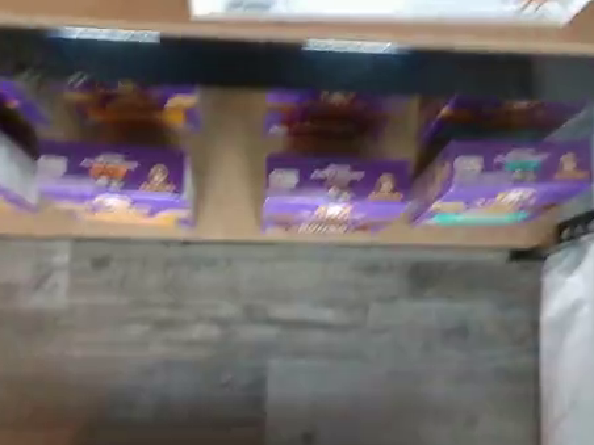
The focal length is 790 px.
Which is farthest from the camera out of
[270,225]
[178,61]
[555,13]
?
[270,225]

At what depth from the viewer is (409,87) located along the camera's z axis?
1.153 ft

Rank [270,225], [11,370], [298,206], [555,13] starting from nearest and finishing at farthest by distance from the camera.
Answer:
[555,13] < [298,206] < [270,225] < [11,370]

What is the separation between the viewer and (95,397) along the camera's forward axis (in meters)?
0.971

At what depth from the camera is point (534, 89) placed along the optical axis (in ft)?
1.153

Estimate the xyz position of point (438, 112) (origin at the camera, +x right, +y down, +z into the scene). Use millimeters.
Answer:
(155, -121, 867)

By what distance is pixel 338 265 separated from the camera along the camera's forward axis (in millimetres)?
1013

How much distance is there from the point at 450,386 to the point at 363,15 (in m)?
0.783

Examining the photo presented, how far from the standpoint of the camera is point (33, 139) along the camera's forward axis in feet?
3.083

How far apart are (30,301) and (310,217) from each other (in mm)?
394

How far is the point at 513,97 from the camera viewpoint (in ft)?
1.184

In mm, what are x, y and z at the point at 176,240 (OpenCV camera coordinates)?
(-152, 23, 1003)

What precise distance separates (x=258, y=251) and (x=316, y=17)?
0.730 m

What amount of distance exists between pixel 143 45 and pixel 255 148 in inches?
25.07

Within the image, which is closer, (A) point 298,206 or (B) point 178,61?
(B) point 178,61

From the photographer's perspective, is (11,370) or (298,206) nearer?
(298,206)

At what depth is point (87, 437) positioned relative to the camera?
3.163 ft

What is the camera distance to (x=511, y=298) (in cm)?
102.0

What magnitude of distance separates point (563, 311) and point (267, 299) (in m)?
0.362

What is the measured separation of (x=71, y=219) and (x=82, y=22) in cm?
66.6

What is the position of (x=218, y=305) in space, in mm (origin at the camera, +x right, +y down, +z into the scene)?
(-98, 104, 996)

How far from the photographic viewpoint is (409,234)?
96.0 cm
